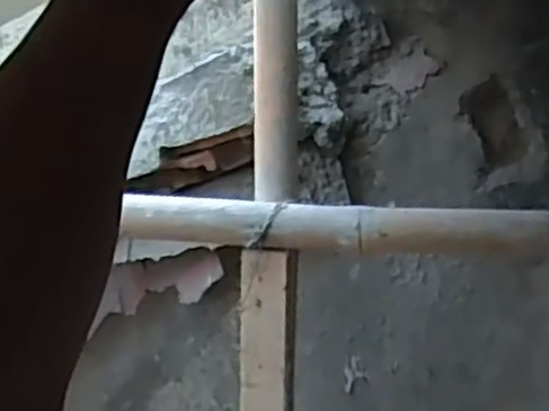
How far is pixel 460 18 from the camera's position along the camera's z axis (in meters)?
1.179

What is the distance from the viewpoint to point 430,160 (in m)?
1.228

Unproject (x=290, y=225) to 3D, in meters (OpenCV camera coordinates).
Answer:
(0.021, 0.026, 1.000)

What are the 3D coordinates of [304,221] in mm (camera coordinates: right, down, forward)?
(40, 20, 997)

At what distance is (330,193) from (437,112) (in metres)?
0.214

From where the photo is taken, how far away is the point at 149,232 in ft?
3.334

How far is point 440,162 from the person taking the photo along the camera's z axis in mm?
1222

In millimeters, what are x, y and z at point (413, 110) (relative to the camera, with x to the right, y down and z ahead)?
(224, -152, 1227)

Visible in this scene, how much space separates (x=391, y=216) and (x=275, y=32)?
0.293 m

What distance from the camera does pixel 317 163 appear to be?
48.69 inches

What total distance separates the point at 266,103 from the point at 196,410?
0.637 m

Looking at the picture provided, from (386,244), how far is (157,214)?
305mm

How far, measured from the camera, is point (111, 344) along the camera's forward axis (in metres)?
1.401

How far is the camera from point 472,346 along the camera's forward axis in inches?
50.29

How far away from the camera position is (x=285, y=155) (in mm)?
1063

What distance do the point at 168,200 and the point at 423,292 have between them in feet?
1.567

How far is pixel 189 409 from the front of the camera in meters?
1.408
